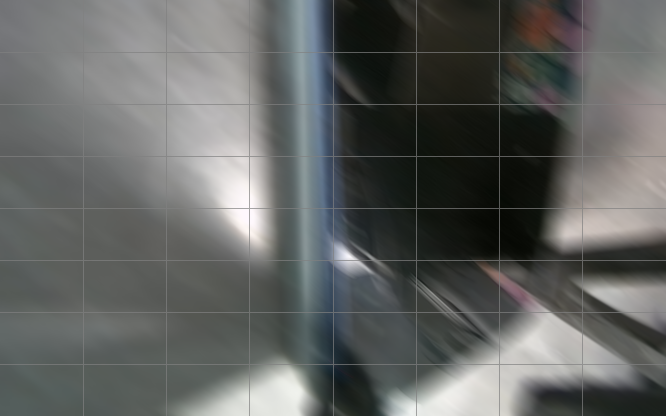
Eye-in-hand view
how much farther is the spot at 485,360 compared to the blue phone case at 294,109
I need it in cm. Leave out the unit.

9.6

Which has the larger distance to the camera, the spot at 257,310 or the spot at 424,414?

spot at 424,414

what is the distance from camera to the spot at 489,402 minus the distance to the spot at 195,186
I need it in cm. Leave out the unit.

11.7

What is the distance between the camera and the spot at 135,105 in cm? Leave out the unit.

6.5

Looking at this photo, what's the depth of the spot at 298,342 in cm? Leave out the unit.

10.5

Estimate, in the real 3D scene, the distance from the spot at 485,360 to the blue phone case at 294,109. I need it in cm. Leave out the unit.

14.1

